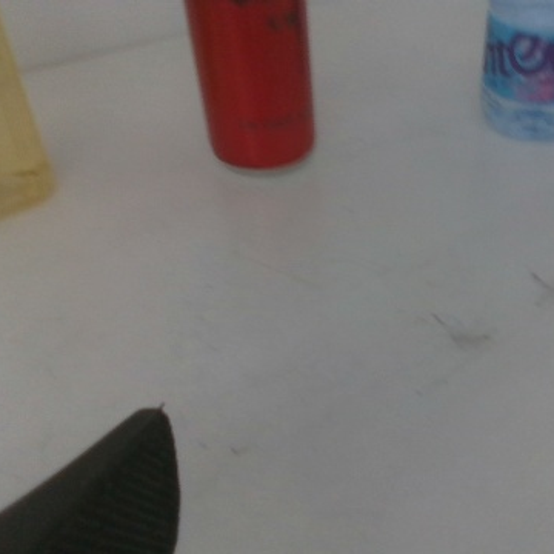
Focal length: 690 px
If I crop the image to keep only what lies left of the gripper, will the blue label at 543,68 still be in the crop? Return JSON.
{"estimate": "no"}
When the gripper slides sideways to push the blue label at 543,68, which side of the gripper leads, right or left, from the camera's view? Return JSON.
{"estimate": "right"}
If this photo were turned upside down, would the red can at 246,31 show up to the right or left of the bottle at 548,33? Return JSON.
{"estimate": "right"}
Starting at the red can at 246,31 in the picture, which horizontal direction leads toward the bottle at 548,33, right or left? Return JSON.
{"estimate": "right"}
